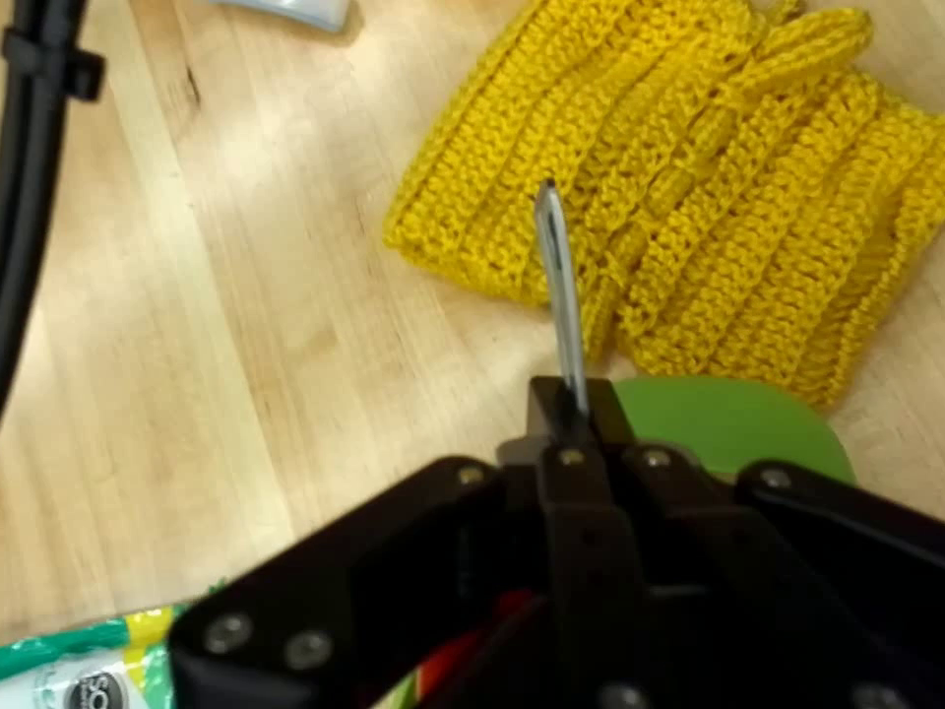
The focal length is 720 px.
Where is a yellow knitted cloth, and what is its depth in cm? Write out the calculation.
Pixel: (762, 183)
Edge pixels: (483, 57), (903, 275)
Span in the image = sqrt((903 - 483)**2 + (275 - 57)**2) = 473 px
True span ~ 18.7 cm
Depth = focal length * true span / span in the image = 720 * 18.7 / 473 = 28.5 cm
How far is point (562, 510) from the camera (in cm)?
10.4
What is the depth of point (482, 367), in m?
0.328
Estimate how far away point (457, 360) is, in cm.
33.2
